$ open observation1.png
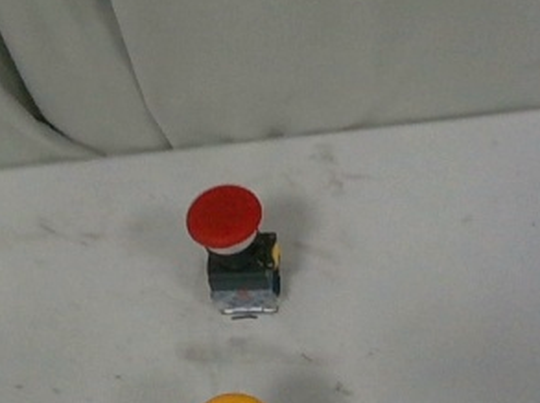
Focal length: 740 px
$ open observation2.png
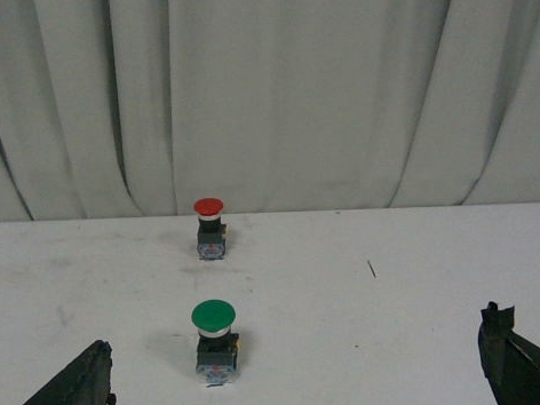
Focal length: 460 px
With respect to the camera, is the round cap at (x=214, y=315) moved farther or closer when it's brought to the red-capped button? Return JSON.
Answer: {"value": "farther"}
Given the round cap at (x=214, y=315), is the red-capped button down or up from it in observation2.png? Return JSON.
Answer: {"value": "up"}
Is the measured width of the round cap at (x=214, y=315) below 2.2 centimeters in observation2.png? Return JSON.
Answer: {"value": false}
